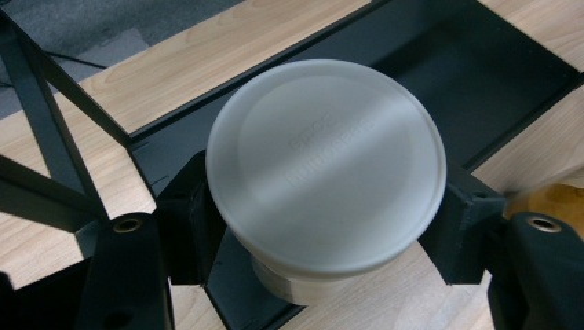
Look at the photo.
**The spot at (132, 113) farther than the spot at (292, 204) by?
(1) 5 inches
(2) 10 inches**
2

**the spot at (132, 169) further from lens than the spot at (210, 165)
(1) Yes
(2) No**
1

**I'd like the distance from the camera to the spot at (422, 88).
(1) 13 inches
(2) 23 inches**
1

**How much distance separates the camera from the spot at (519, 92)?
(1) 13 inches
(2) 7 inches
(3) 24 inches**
1

